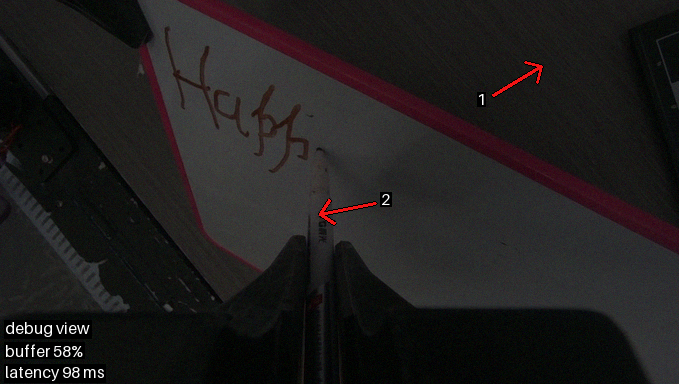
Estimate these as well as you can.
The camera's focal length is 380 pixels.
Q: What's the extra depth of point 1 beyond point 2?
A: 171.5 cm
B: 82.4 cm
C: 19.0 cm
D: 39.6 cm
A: C
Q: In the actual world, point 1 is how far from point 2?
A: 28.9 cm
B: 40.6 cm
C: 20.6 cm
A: A
